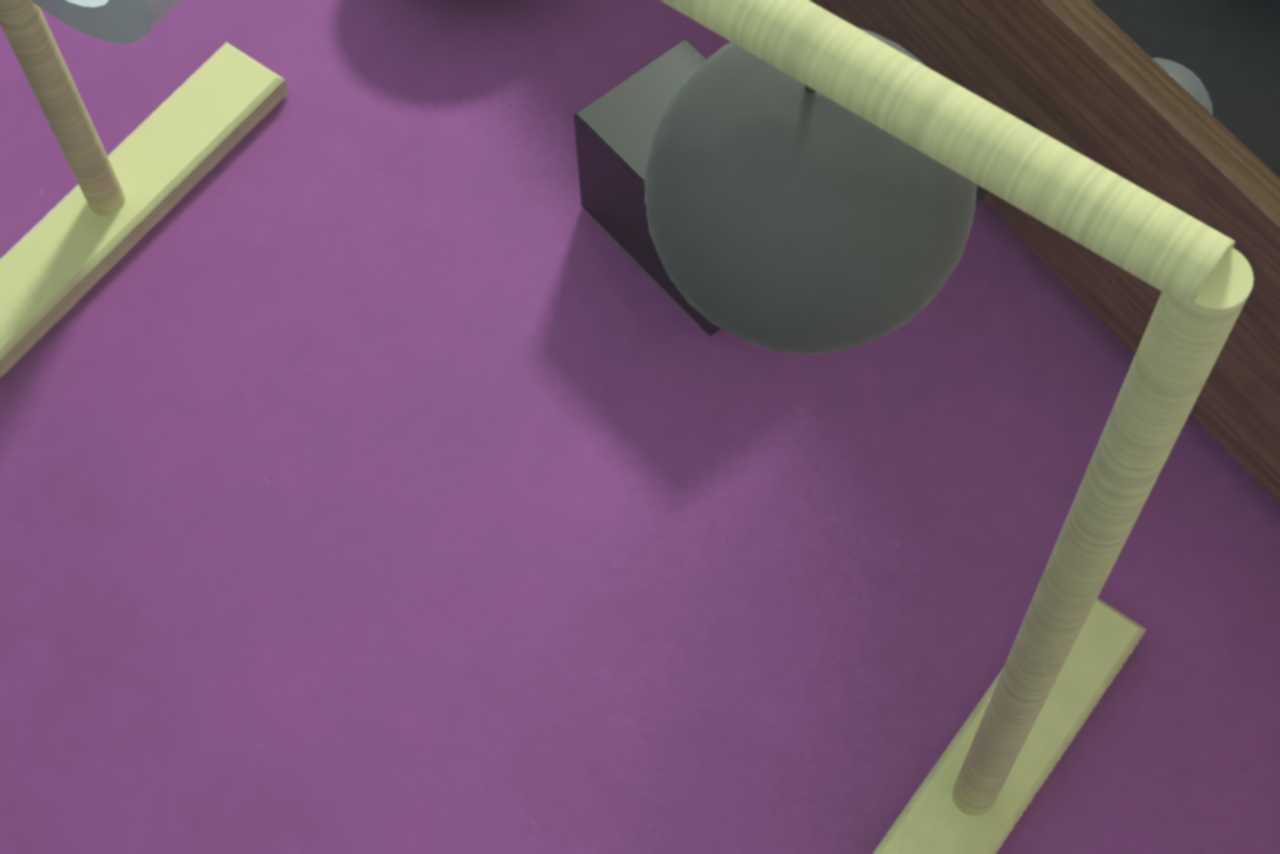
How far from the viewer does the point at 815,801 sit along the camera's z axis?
61.7 cm

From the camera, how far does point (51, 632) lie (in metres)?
0.65

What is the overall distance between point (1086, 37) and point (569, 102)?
222 millimetres

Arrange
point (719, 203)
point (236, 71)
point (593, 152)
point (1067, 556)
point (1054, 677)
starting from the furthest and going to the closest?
point (236, 71) > point (593, 152) > point (1054, 677) > point (1067, 556) > point (719, 203)

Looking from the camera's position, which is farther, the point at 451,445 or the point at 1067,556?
the point at 451,445

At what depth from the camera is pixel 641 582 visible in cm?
65.2

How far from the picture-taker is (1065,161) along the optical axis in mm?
334

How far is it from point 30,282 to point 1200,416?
0.41 m

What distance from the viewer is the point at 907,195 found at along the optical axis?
1.203 ft

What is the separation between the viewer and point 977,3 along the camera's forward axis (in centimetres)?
62.9

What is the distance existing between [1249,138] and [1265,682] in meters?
0.20

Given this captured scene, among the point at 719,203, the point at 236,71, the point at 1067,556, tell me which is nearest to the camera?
the point at 719,203

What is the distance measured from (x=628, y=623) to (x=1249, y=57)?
0.32 meters

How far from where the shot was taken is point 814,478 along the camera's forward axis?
66.8 centimetres

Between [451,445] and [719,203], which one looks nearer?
[719,203]

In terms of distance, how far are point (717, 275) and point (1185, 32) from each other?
1.372 ft

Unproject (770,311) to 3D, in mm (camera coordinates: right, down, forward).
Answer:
(25, -22, 377)

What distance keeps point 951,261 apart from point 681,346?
0.31m

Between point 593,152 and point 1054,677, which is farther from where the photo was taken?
point 593,152

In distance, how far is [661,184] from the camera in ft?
1.25

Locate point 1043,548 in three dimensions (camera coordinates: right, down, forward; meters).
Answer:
(0.135, 0.041, 0.655)

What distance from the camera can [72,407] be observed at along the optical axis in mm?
687

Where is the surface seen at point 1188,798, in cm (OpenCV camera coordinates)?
(17.3, 11.7, 61.5)
